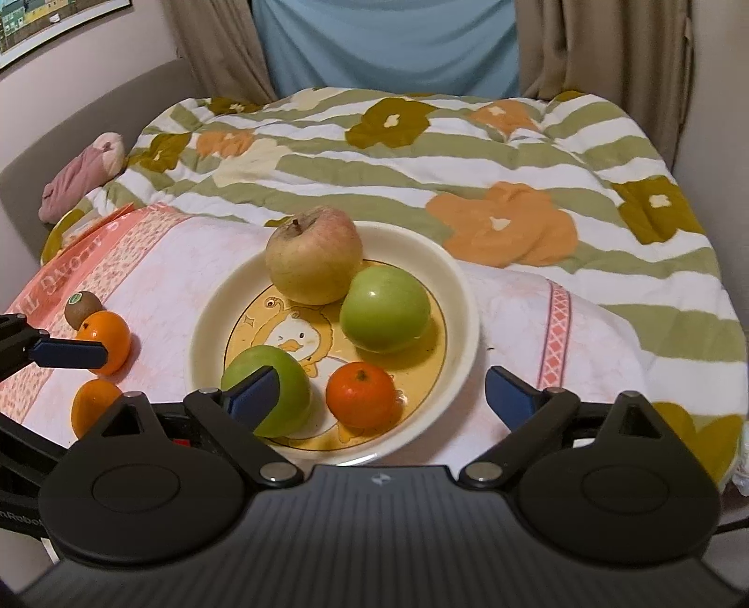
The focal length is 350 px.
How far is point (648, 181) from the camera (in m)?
0.58
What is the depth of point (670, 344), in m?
0.34
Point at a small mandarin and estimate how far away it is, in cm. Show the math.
Position in the image: (360, 397)
Opposite edges: (332, 414), (394, 384)
Size in pixels = sqrt((394 - 332)^2 + (414 - 384)^2) = 69 px
Physical size: about 3.7 cm
Depth = focal length * physical size / size in pixels = 350 * 3.7 / 69 = 18.8 cm
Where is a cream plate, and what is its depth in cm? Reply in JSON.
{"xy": [461, 299], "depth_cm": 21.8}
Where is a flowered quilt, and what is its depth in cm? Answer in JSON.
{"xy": [515, 155], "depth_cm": 67.1}
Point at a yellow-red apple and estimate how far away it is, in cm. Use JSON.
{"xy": [313, 255], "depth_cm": 22.0}
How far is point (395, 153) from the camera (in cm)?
77.2
